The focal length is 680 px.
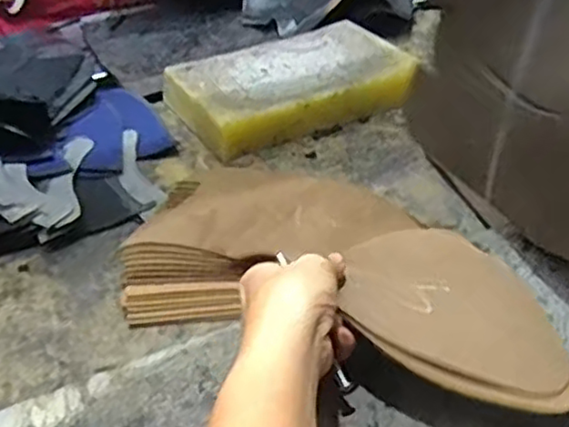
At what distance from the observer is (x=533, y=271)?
460mm

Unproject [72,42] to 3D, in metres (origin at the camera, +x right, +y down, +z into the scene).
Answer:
(-0.346, -0.282, 1.175)

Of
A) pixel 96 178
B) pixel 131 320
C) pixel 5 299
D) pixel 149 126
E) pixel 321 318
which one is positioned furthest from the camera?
pixel 149 126

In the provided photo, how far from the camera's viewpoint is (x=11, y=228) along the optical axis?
0.72 metres

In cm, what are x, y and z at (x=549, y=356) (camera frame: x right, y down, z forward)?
(15.5, 8.4, 38.3)

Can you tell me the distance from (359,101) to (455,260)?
432 mm

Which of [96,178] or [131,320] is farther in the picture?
[96,178]

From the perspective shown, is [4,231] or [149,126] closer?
[4,231]

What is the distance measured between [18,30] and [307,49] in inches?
23.71

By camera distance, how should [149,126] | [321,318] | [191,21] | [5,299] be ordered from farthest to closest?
[191,21], [149,126], [5,299], [321,318]

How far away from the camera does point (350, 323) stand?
0.39 m

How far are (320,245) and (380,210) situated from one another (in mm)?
72

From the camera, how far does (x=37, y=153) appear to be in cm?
84.6

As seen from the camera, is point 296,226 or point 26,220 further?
point 26,220

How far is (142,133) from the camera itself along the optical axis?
0.90 m

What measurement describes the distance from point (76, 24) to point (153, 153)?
18.62 inches

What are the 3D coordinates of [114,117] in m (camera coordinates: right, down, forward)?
(-0.220, -0.124, 0.923)

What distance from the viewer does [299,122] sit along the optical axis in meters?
0.84

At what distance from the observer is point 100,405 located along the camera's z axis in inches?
16.78

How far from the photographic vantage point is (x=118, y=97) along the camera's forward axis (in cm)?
97.2

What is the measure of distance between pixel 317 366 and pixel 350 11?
0.81 meters

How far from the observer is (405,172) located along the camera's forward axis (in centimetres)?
75.6

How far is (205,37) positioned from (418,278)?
76.3 centimetres
